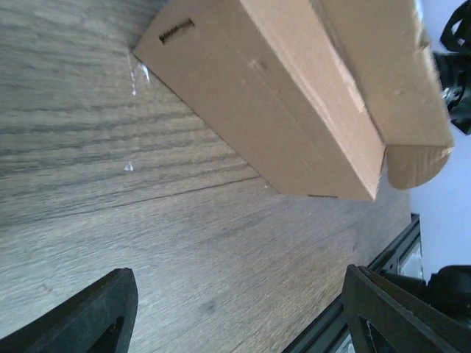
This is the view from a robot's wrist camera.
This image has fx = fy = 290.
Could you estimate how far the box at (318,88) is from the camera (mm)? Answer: 162 mm
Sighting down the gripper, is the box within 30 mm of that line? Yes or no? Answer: No
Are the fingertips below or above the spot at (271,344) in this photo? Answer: Above
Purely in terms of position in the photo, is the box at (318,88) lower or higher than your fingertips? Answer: Higher
